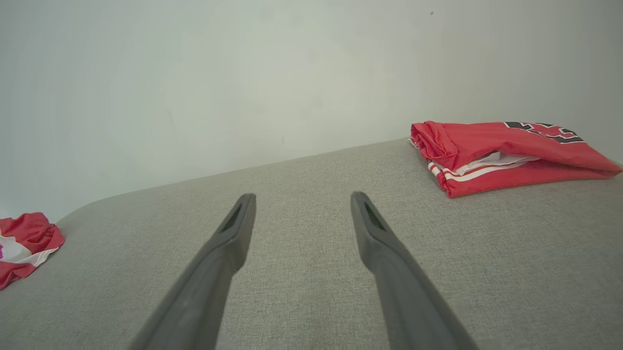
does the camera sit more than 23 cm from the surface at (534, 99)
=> Yes
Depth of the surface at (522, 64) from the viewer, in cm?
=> It's about 50.1 cm away.
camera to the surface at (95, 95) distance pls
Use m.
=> Depth: 0.607 m.
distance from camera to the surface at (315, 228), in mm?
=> I'd estimate 278 mm.
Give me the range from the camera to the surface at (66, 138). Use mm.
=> The camera is 679 mm from the surface at (66, 138).
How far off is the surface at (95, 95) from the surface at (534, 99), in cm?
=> It comes to 110.0 cm.
